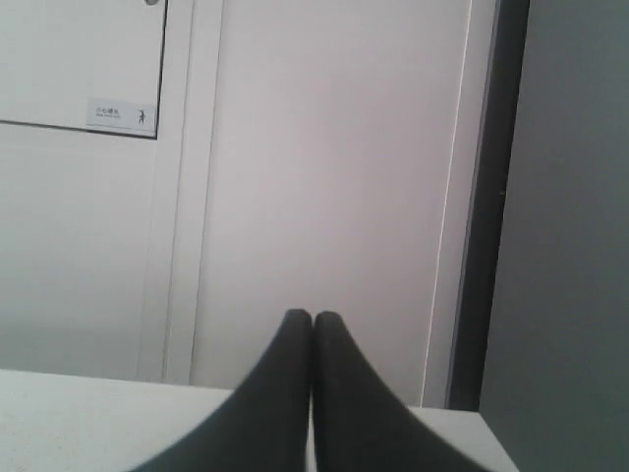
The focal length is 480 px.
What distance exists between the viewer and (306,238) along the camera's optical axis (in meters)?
1.12

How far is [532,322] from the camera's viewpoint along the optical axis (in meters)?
0.71

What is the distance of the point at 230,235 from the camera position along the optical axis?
1.13 meters

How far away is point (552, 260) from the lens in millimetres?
675

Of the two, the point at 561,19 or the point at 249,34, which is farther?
the point at 249,34

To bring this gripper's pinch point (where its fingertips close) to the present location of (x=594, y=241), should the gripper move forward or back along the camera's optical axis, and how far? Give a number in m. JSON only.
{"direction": "forward", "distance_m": 0.469}

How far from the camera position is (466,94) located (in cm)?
105.4

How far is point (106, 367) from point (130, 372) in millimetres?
56

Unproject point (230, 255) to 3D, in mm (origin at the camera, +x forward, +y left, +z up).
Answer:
(1133, 195, -92)

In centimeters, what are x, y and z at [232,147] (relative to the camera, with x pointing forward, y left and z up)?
(113.8, 19.1, 16.0)

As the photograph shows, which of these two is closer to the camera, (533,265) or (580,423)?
(580,423)

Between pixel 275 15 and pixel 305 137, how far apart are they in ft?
0.98

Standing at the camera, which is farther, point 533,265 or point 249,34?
point 249,34

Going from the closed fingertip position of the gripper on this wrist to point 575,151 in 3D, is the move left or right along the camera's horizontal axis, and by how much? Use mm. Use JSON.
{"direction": "right", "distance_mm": 349}

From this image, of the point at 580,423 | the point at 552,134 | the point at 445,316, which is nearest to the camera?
the point at 580,423

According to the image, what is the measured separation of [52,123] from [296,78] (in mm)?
616

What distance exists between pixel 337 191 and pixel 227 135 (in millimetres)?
292

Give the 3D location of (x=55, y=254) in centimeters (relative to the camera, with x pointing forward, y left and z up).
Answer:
(114.9, 60.7, -9.0)

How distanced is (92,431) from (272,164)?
67.2 cm

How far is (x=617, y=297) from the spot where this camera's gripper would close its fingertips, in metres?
0.54

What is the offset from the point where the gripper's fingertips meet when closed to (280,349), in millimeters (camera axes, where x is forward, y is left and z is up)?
(-19, 8, 6)

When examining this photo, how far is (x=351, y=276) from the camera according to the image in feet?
3.63

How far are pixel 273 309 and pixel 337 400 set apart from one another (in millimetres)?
1056

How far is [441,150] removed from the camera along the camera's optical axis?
3.572ft

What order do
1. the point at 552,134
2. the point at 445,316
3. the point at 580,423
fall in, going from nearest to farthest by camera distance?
1. the point at 580,423
2. the point at 552,134
3. the point at 445,316

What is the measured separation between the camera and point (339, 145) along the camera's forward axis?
111.7 centimetres

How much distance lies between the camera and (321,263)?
111.2 cm
